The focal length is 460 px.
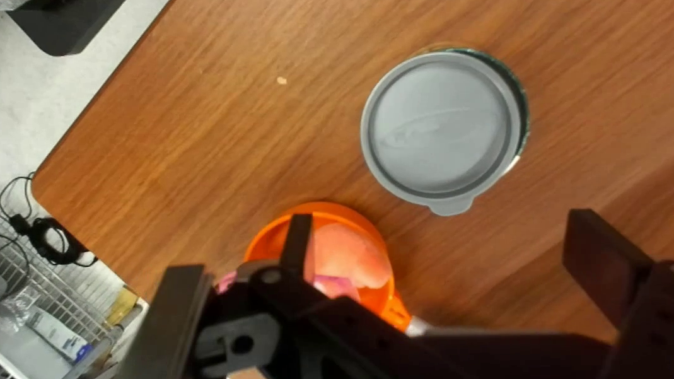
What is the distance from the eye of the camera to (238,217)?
29.8 cm

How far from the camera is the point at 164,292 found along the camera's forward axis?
108mm

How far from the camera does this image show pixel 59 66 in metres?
1.13

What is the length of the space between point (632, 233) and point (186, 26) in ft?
0.91

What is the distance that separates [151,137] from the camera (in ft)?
0.95

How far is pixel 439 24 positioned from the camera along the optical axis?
23.5 centimetres

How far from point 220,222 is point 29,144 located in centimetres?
116.8

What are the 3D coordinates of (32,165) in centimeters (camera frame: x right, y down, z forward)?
(-79.0, -6.3, 123.9)

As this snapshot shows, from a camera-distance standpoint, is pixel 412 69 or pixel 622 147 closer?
pixel 412 69

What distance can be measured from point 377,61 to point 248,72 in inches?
2.91

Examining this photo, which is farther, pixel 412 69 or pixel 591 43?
pixel 591 43

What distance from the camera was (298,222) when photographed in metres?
0.15

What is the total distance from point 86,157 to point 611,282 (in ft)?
0.99

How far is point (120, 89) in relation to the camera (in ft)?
0.93

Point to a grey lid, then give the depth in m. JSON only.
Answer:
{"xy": [441, 128], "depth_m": 0.199}

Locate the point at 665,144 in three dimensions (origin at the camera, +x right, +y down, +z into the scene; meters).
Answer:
(0.171, -0.023, 0.232)

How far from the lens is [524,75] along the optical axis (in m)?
0.23

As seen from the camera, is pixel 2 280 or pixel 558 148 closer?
pixel 558 148
